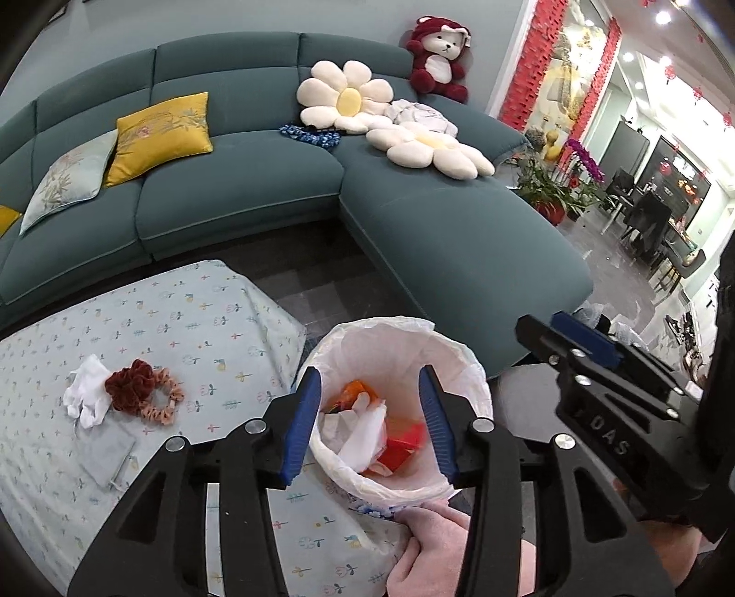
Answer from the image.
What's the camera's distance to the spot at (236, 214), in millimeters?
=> 760
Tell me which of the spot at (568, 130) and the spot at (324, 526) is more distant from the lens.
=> spot at (568, 130)
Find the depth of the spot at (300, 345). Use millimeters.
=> 603
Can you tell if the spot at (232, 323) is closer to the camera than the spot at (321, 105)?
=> yes
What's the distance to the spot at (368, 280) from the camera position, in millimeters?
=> 1105
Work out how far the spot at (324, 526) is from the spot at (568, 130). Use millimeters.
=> 2966
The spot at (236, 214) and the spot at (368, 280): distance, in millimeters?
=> 557
